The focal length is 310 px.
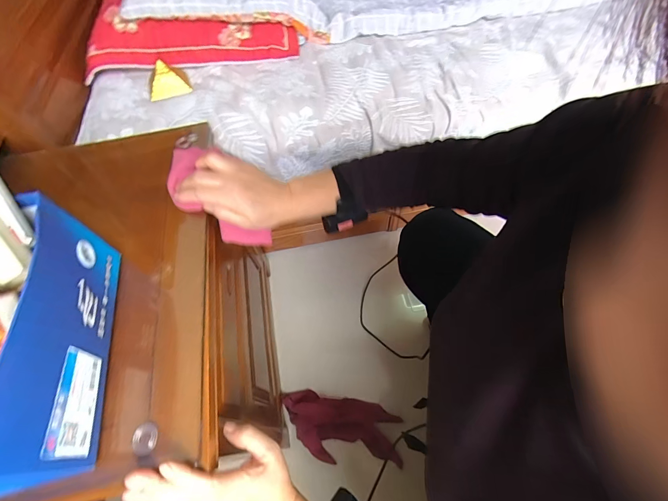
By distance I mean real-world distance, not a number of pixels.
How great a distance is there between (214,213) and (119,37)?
0.55 m

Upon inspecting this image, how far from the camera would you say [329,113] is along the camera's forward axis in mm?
611

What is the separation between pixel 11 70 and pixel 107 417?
0.57 m

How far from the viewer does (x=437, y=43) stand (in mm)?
713

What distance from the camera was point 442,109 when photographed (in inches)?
24.18

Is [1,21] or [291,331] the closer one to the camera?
[1,21]

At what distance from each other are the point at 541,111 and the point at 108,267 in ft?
2.58

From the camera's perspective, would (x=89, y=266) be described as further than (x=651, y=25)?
No

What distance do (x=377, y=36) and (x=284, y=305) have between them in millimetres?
760

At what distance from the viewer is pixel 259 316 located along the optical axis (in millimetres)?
773

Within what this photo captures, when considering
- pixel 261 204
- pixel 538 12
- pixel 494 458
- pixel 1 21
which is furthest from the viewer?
pixel 538 12

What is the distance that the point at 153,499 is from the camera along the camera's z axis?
0.27 m

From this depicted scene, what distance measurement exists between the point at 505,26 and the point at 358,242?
64.3 cm

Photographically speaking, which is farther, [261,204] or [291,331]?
[291,331]

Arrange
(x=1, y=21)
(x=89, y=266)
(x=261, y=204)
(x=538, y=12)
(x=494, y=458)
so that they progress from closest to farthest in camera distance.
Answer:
(x=494, y=458) → (x=89, y=266) → (x=261, y=204) → (x=1, y=21) → (x=538, y=12)

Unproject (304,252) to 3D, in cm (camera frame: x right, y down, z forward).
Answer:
(-8.9, 0.6, 96.3)

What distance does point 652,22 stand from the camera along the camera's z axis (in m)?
0.64

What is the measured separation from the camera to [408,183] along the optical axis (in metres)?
0.41

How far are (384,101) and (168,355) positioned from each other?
0.59m

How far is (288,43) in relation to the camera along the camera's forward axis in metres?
0.72

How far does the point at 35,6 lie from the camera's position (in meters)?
0.57

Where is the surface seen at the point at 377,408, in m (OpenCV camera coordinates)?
(0.102, 0.367, 0.730)

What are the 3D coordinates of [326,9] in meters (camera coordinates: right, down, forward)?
(-0.018, -0.578, 0.755)
